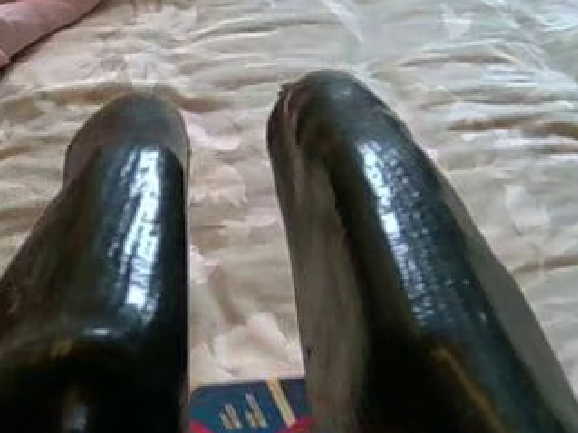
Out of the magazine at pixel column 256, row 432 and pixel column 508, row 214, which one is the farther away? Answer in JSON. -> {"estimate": "pixel column 508, row 214"}
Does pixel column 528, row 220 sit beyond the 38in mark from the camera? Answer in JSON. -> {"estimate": false}
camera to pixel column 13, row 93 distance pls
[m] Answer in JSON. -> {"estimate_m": 0.506}
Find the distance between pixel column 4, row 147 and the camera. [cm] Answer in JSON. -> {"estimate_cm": 46.5}
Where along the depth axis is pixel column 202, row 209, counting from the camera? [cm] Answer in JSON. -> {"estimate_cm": 43.1}
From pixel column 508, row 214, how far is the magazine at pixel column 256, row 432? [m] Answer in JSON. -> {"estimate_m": 0.214}
